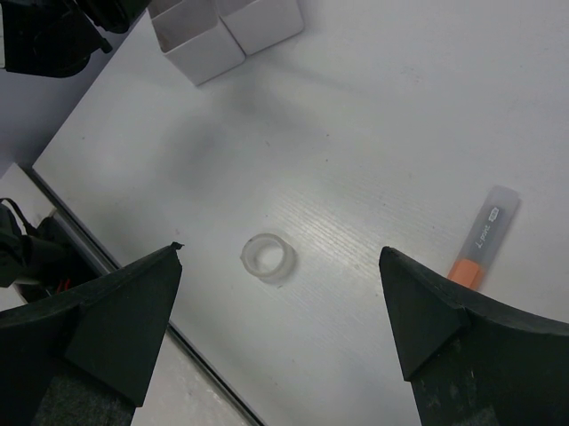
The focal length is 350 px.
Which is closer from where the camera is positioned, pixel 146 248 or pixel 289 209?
pixel 289 209

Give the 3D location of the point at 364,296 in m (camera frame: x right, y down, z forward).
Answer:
(0.068, 0.081, 0.326)

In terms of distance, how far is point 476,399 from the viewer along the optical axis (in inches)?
2.81

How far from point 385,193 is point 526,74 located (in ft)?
0.58

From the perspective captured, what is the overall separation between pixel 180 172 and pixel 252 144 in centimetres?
11.4

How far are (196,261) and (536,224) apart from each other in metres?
0.35

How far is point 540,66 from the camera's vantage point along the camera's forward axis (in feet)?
1.09

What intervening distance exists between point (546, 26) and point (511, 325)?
15.84 inches

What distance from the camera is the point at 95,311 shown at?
0.09m

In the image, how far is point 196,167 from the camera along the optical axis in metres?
0.47

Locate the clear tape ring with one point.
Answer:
[268, 257]

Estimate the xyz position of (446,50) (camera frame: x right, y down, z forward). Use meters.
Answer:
(0.169, -0.176, 0.378)

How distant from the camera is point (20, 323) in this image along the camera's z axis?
0.07 meters

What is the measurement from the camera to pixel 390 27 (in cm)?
41.7

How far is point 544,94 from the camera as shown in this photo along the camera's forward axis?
0.32 meters

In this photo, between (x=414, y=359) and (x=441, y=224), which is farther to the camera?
(x=441, y=224)

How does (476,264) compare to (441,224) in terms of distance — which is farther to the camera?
(441,224)

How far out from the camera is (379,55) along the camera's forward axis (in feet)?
1.35
